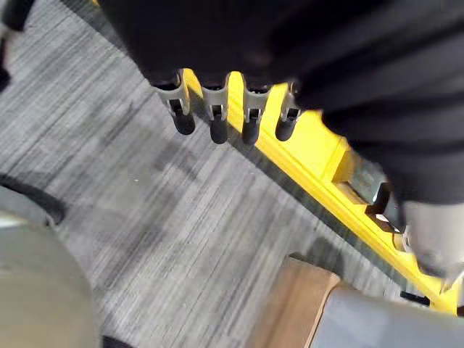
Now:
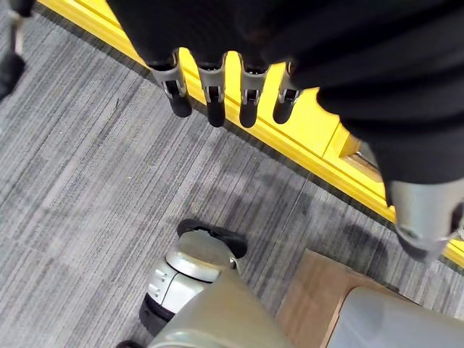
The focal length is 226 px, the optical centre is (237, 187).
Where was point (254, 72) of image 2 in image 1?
on the gripper
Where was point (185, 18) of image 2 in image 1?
on the gripper
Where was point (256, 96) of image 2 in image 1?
on the gripper
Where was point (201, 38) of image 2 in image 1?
on the gripper
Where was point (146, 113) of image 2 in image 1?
[158, 119]
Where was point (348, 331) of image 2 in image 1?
[332, 323]
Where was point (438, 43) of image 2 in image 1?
on the gripper
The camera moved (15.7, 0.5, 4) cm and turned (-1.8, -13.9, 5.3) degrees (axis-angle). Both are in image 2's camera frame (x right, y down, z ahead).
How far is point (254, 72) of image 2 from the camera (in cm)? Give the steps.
Match in image 1: it moves with the camera, so can't triangulate
Depth ≈ 12.4 cm
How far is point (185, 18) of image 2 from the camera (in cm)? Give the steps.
Match in image 1: it moves with the camera, so can't triangulate
Depth ≈ 6.2 cm
